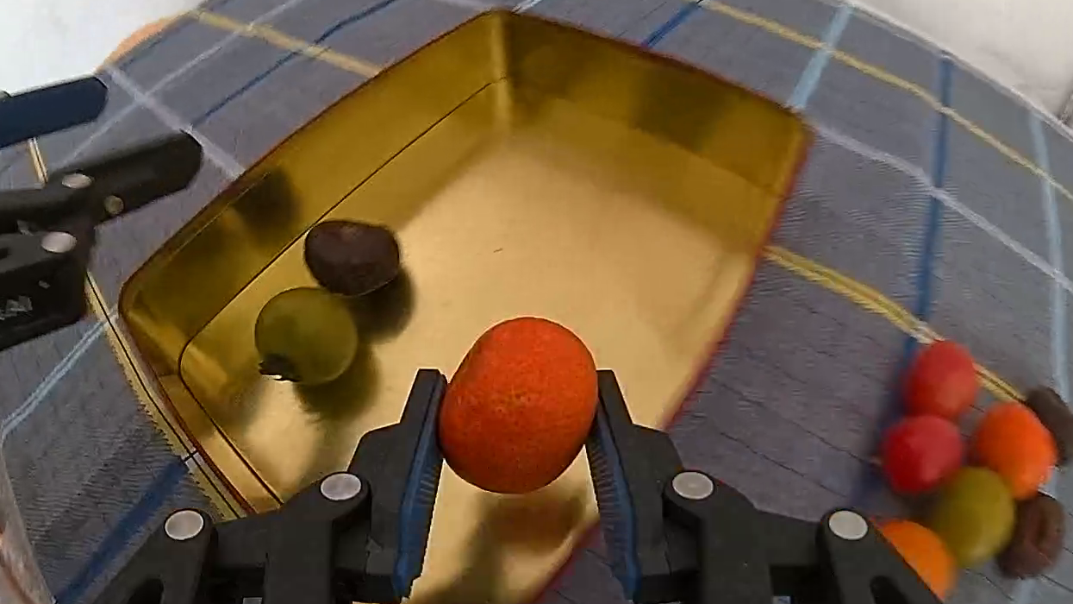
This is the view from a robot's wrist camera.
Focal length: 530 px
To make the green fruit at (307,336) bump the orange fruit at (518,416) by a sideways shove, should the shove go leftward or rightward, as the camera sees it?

Rightward

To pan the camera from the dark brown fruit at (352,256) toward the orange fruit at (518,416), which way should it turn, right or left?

Right

